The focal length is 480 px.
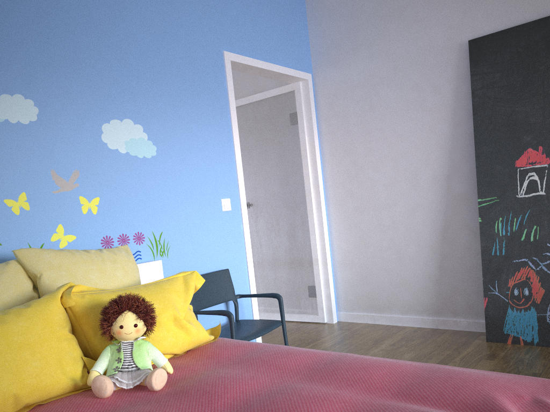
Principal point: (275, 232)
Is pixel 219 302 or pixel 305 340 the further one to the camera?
pixel 305 340

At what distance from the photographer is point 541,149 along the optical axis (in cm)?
293

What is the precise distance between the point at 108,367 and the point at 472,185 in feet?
8.83

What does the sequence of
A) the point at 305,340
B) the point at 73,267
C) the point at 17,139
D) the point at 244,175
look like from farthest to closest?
the point at 244,175 > the point at 305,340 > the point at 17,139 > the point at 73,267

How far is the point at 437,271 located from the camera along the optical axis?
11.6ft

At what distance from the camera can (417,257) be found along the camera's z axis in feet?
11.9

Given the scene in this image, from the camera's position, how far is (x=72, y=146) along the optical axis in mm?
2372

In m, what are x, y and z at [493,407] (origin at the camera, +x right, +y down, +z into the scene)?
(0.54, 0.44, 1.18)

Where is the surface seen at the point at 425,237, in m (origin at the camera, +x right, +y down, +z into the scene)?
(1.13, 0.04, 3.57)

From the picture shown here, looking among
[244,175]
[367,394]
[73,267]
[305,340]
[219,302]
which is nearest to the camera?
[367,394]

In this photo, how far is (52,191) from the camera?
2.28m

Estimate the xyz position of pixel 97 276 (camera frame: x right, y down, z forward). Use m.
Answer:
(-0.76, 0.19, 2.04)

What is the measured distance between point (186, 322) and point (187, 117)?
1510mm

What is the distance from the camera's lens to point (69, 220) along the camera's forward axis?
2.34 m

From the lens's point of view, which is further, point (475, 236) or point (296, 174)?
point (296, 174)

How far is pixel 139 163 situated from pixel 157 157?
0.13 m

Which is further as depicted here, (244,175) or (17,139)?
(244,175)

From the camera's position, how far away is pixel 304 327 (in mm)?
4041

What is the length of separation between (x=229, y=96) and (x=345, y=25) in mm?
1272

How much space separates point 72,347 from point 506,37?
308 cm

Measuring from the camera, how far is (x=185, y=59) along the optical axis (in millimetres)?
2965

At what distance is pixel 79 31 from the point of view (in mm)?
2435

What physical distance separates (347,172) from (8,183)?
2.56 metres
